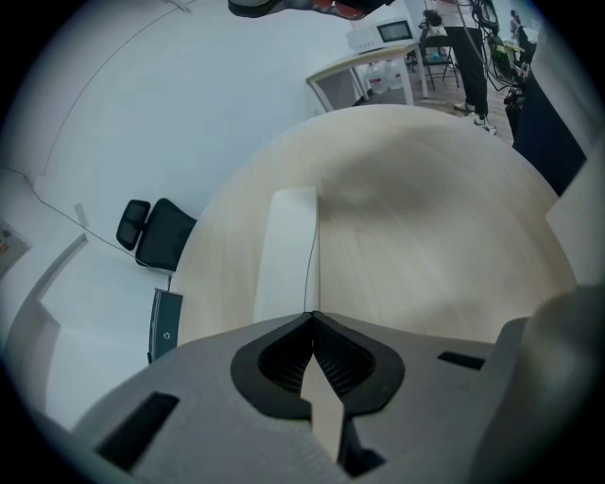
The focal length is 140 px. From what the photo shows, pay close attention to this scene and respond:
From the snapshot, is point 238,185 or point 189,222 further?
point 189,222

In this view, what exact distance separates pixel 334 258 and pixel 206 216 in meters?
0.537

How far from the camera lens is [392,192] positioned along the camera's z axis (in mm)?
122

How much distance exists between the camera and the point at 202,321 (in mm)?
222

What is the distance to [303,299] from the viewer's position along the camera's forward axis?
12.3 centimetres

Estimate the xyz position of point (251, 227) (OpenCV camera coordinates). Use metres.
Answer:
(-0.092, -0.025, 0.233)

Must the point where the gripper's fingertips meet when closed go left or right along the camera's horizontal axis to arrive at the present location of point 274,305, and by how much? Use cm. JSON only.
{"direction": "left", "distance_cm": 3.8}

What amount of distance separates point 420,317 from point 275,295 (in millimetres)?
120

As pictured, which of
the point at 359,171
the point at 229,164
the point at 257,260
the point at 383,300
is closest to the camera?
the point at 383,300

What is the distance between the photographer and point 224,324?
181 millimetres

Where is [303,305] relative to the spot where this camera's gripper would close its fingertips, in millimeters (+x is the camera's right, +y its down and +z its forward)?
(-10, 3, 11)

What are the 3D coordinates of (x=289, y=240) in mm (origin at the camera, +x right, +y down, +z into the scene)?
(-17, -2, 143)

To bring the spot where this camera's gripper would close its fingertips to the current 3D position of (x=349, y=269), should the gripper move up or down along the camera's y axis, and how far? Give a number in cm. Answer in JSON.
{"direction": "up", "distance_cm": 3.0}

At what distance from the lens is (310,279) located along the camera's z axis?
12.8 cm

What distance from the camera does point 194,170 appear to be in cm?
85.3

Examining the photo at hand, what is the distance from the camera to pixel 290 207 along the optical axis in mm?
156

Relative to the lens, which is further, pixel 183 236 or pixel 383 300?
pixel 183 236

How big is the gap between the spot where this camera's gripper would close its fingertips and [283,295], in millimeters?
34

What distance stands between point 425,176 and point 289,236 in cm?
14.9

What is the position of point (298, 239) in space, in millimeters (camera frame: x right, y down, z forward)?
(-8, -3, 142)

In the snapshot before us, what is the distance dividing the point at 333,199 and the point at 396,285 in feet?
0.361

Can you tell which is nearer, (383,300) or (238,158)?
(383,300)

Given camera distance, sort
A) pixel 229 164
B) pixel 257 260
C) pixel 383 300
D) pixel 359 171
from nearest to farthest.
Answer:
pixel 383 300
pixel 359 171
pixel 257 260
pixel 229 164

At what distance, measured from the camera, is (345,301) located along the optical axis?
0.109 meters

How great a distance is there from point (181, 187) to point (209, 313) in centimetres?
112.4

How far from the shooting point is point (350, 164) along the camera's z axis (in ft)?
0.547

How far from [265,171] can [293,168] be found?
105mm
